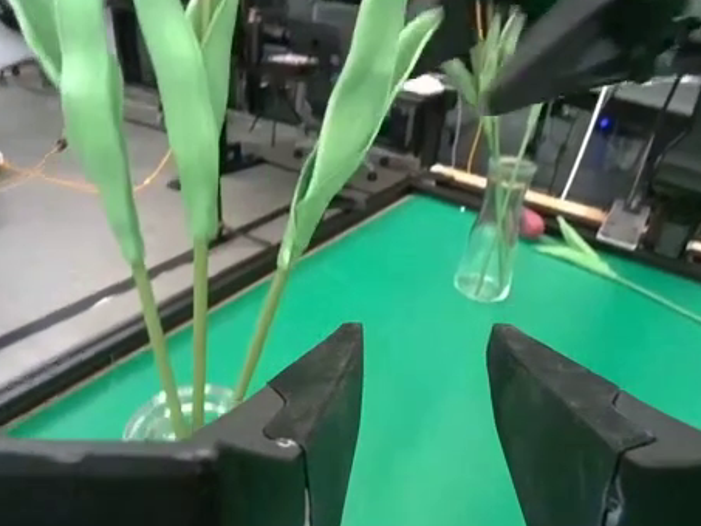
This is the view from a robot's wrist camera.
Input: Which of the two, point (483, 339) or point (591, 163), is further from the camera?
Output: point (591, 163)
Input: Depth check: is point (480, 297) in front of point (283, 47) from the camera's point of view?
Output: yes
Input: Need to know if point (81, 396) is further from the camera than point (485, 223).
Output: no
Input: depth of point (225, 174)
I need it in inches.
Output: 118.8
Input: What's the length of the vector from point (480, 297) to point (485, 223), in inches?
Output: 3.1
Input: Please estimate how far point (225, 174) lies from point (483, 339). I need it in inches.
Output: 108.9
